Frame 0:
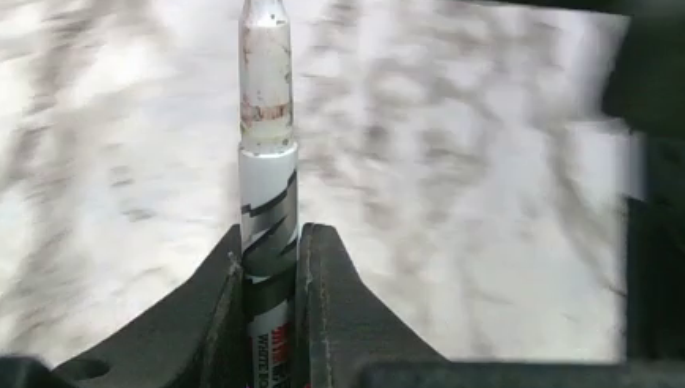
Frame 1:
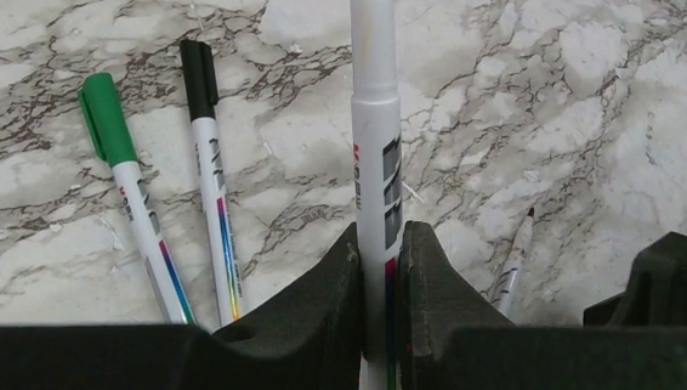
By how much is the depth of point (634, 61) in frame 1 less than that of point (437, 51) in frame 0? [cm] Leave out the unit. 8.9
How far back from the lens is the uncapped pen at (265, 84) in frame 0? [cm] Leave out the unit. 10.4
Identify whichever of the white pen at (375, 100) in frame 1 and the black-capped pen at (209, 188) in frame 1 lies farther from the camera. black-capped pen
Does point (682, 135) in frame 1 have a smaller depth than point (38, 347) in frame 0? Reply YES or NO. NO
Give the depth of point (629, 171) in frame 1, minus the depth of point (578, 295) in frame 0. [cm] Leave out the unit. -5.9
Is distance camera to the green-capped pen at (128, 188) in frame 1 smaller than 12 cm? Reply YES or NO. NO
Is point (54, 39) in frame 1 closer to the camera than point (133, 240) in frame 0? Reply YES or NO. YES
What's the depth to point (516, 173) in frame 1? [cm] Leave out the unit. 28.8
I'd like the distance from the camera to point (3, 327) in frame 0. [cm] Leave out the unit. 25.7
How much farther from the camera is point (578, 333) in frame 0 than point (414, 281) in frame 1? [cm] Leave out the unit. 25.8
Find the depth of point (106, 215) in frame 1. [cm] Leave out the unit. 22.5
